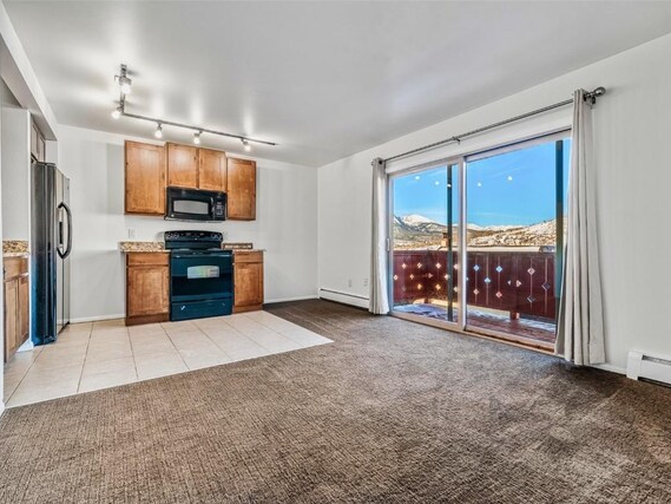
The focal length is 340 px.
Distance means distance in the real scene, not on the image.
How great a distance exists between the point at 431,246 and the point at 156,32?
11.8 feet

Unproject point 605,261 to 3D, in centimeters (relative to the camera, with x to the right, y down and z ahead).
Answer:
(224, 8, 270)

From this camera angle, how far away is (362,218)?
548 cm

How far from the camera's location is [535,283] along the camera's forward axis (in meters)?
3.59

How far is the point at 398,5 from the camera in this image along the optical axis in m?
2.13

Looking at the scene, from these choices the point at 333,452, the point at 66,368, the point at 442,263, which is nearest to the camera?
the point at 333,452

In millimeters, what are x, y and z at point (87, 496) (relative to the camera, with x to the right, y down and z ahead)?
(-1003, 994, 1434)

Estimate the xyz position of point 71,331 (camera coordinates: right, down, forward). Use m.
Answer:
(-3.12, 0.94, 4.19)

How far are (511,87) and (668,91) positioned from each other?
3.88ft

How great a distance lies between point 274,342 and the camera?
11.9 ft

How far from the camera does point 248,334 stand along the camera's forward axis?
3.98 metres

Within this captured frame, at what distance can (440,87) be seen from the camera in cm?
323

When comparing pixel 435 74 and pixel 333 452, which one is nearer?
pixel 333 452

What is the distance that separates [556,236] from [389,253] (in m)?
2.25

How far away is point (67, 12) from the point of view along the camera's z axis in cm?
231

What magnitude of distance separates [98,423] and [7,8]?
2655 millimetres

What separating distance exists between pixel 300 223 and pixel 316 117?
2673 millimetres

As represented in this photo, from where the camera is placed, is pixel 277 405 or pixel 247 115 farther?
pixel 247 115

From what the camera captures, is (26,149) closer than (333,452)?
No

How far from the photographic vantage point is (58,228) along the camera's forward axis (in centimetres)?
379

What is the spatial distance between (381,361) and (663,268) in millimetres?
2265

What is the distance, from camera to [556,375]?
102 inches

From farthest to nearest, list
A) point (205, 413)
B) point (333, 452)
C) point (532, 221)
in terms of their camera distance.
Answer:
1. point (532, 221)
2. point (205, 413)
3. point (333, 452)
